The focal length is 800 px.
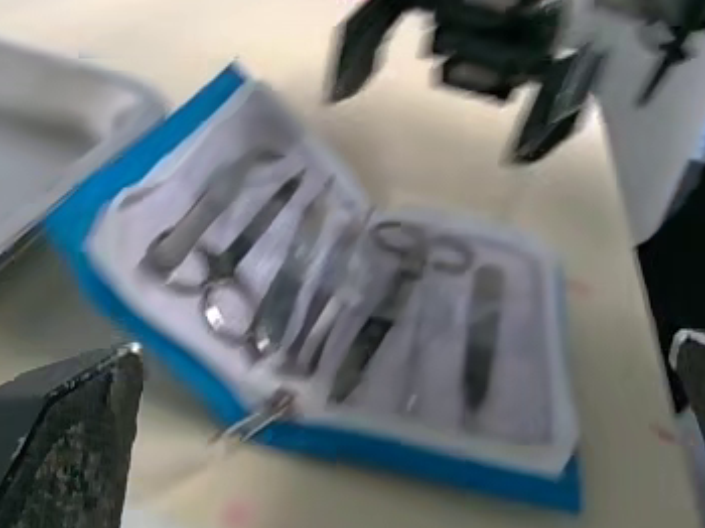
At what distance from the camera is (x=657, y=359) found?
31.4 centimetres

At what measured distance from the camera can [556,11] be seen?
338mm

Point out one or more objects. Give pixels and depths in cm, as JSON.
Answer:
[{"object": "open blue surgical instrument pack", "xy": [337, 295], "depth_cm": 29.7}]

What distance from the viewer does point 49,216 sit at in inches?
8.49

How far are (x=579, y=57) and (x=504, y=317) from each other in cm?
12.4

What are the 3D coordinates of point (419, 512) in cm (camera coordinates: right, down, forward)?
(1.9, 6.9, 22.0)

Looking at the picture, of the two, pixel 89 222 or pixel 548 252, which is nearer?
pixel 89 222

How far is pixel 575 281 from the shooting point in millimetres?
358

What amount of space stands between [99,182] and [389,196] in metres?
0.184

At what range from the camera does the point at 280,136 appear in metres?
0.339

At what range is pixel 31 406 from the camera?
74mm

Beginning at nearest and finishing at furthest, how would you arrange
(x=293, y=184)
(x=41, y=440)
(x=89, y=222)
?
(x=41, y=440)
(x=89, y=222)
(x=293, y=184)

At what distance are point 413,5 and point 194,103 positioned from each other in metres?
0.118

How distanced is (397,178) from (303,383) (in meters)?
0.188

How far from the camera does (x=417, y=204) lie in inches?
15.42

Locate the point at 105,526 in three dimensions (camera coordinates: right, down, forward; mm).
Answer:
(-27, 29, 86)

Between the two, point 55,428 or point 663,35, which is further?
point 663,35

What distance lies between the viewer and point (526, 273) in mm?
350
